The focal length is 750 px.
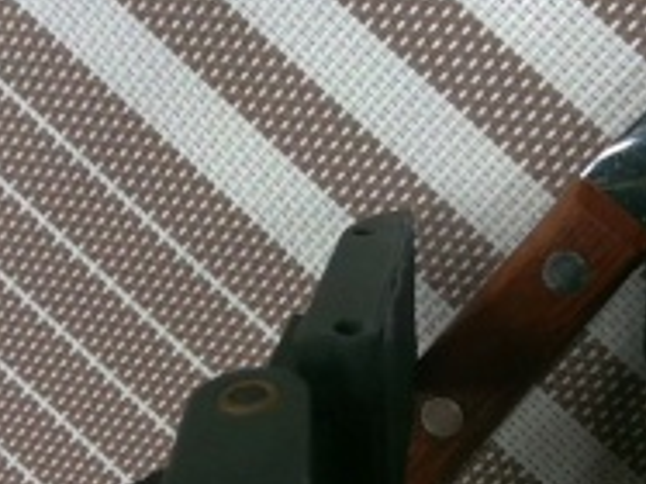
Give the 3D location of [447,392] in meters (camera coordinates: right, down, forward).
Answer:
(0.016, 0.019, 0.094)

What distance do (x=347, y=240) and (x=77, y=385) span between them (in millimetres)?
71

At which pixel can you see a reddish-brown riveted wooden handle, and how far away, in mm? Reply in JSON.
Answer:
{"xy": [554, 278], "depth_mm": 88}

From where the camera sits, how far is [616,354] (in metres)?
0.107

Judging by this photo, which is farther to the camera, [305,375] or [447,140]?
[447,140]

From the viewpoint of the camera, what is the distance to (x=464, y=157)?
111mm

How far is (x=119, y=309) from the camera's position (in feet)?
0.441

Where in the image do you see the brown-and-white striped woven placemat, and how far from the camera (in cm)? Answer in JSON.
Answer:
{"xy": [53, 63], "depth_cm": 13.1}

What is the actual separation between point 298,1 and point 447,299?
0.051 m

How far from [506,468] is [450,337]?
1.39 inches

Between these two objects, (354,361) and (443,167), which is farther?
(443,167)

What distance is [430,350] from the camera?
0.094m

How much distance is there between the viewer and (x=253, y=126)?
121mm

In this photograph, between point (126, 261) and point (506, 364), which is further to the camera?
point (126, 261)

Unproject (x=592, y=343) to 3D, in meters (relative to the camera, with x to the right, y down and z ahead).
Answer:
(0.040, 0.015, 0.108)

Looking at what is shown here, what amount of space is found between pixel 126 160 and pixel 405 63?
0.049 meters

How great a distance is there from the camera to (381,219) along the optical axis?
9.8 cm

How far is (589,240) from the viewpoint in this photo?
0.086 meters

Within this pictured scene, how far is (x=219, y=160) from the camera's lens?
0.124m
